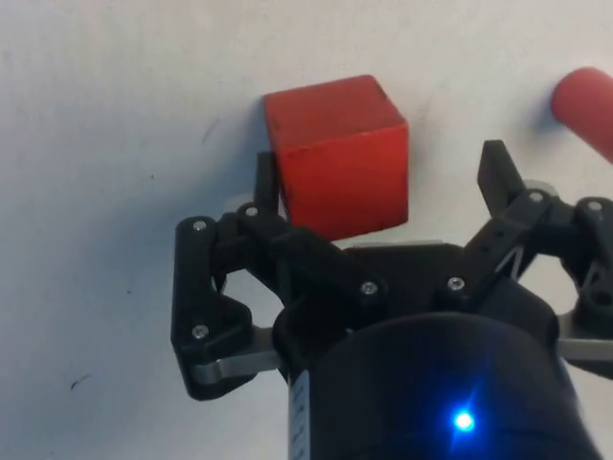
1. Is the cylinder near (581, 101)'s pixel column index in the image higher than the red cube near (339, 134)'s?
Yes
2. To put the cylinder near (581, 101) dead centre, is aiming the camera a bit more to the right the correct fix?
Yes
